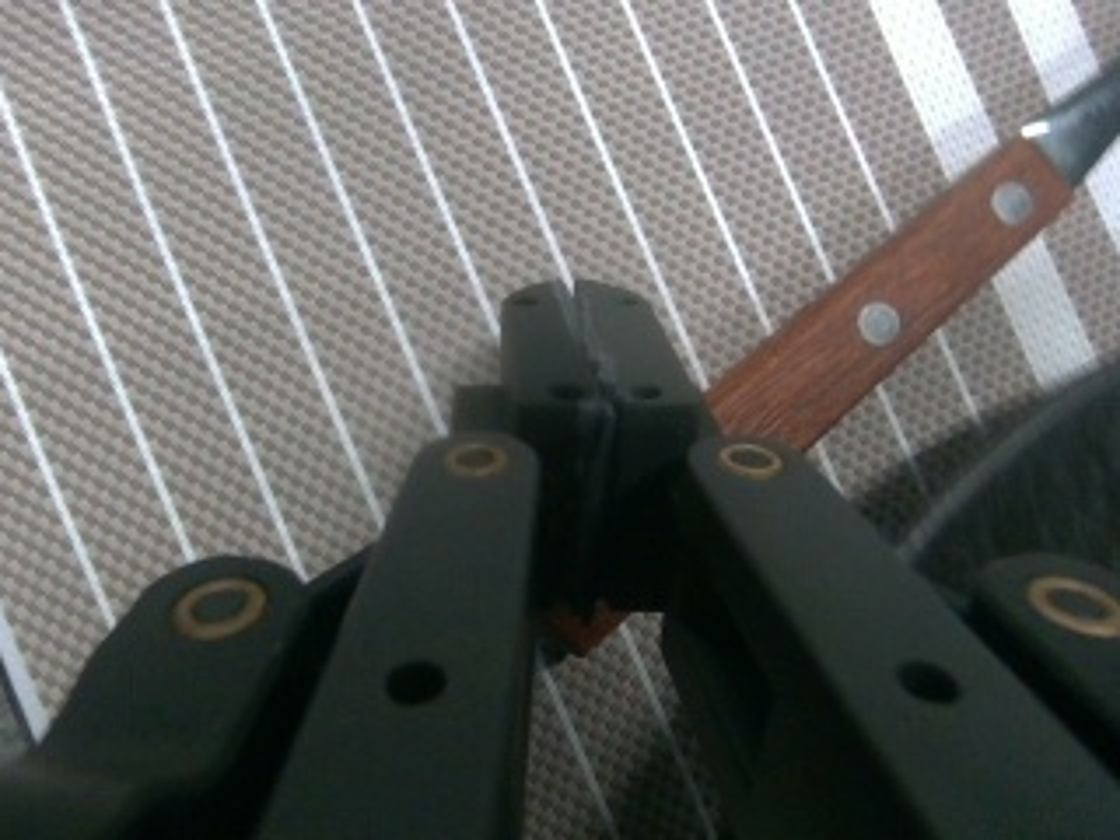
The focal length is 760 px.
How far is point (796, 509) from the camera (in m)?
0.068
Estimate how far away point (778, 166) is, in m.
0.114
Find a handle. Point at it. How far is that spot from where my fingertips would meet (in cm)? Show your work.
Where the fingertips would meet: at (551, 387), depth ~ 10.8 cm
Handle: at (799, 383), depth ~ 9.8 cm
Ahead = object depth - fingertip depth = 9.8 - 10.8 = -1.0 cm
Right of the fingertips ~ 3.2 cm
Down from the fingertips ~ 0.0 cm
Distance = sqrt(ahead**2 + right**2 + down**2) = sqrt((-1.0)**2 + 3.2**2 + 0.0**2) = 3.4 cm
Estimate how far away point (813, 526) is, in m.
0.066
